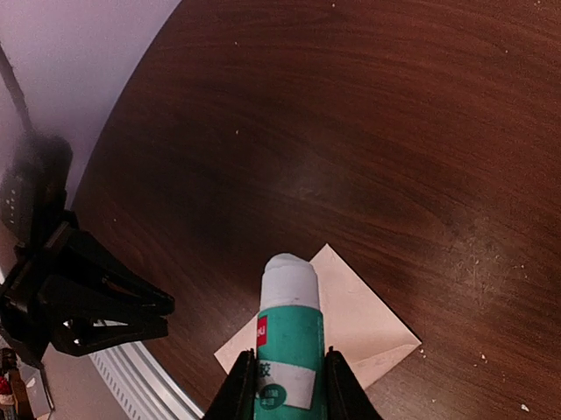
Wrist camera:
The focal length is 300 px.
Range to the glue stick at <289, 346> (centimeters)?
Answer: 8.2 centimeters
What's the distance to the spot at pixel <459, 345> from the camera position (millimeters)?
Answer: 177 millimeters
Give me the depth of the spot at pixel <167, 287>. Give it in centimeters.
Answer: 32.2 centimeters
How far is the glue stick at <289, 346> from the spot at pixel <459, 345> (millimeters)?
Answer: 171 millimeters
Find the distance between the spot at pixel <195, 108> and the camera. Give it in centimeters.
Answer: 37.1 centimeters
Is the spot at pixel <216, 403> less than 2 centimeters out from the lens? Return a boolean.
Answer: false
